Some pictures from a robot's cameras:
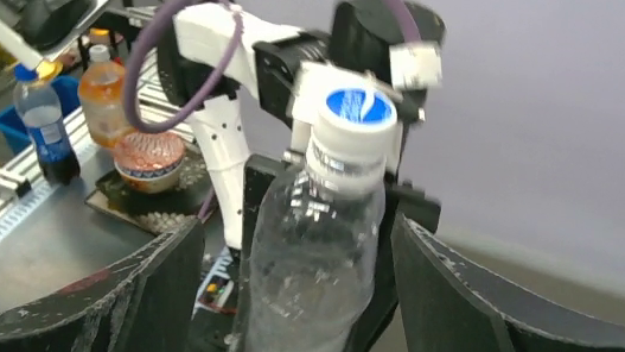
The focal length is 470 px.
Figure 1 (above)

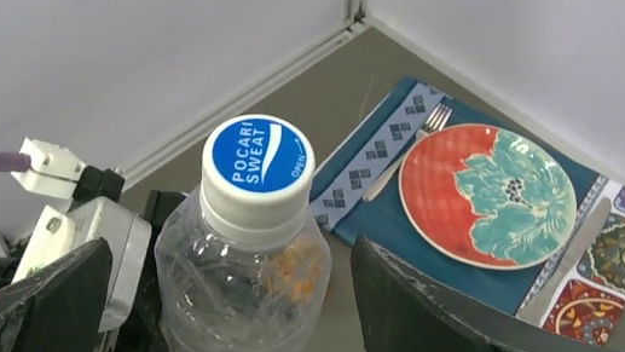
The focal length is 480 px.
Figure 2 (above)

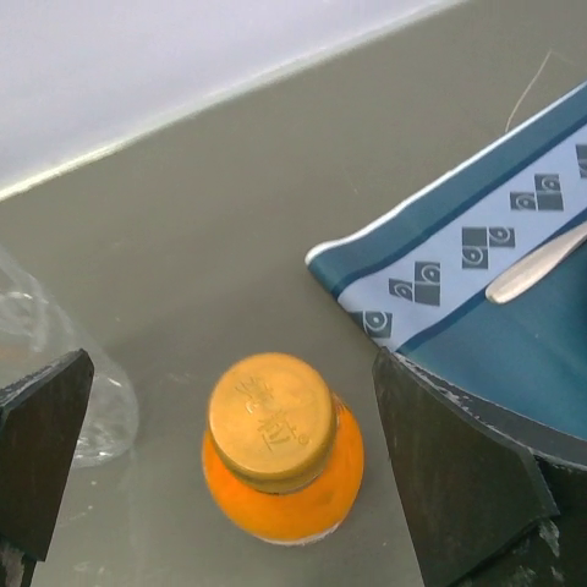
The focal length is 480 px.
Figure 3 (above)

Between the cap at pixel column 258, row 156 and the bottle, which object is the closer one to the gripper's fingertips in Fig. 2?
the bottle

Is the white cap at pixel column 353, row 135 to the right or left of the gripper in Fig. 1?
right

